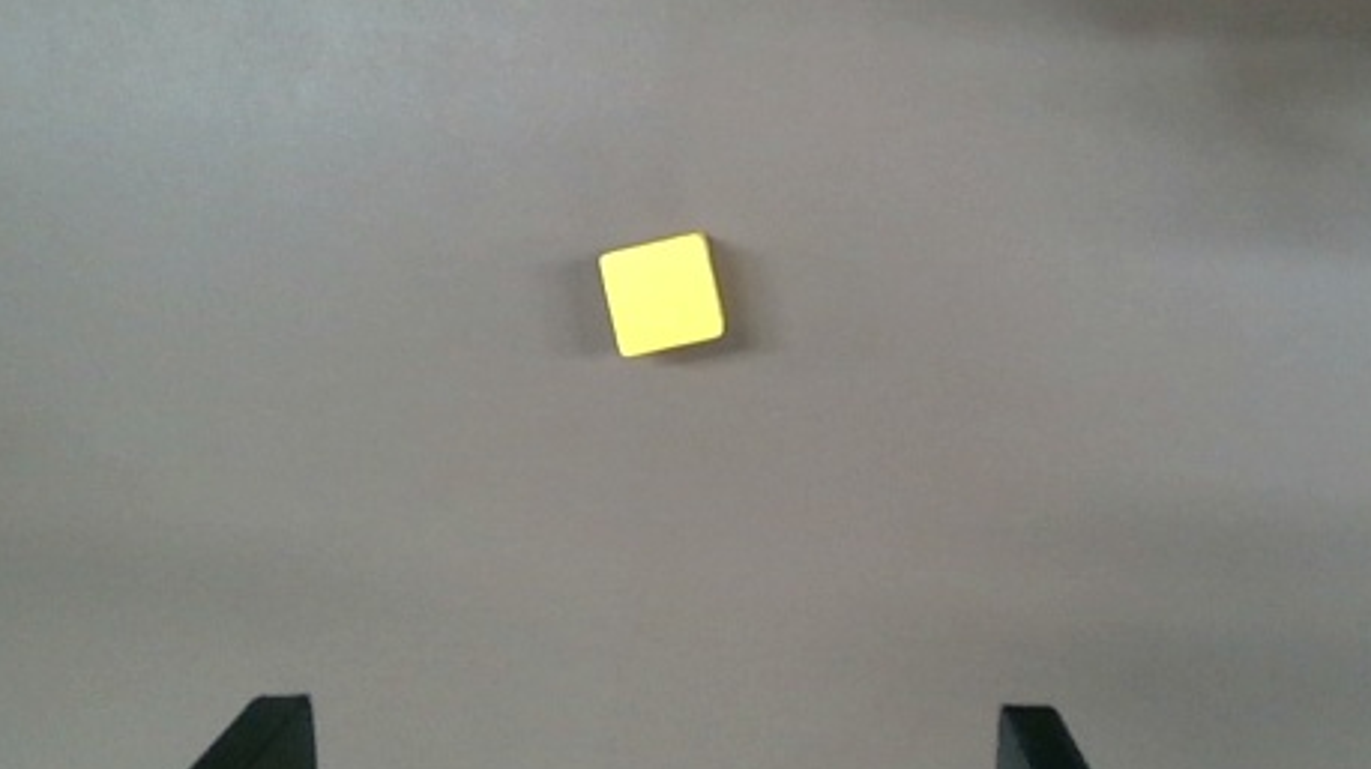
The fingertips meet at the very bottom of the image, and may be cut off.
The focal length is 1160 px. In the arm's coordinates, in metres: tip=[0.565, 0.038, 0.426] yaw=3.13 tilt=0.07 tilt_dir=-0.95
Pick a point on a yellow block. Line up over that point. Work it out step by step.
Yellow block: pixel (660, 285)
Going straight down, the gripper lands at: (751, 380)
Gap right in the image ~ -0.040 m
Gap up in the image ~ 0.052 m
Image right, in the arm's axes = (cos(yaw), sin(yaw)) = (cos(3.13), sin(3.13)) = (-1.000, 0.012)
Image up, in the arm's axes = (-sin(yaw), cos(yaw)) = (-0.012, -1.000)
Move = gap right * image right + gap up * image up = -0.040 * (-1.000, 0.012) + 0.052 * (-0.012, -1.000) = (0.039, -0.052) m
Target = tip + move = (0.565, 0.038) + (0.039, -0.052) = (0.604, -0.014) m
Distance to move = sqrt(0.039**2 + (-0.052)**2) = 0.065 m
Lined up before moving (within 0.02 m)? 0.065 >= 0.02, so no
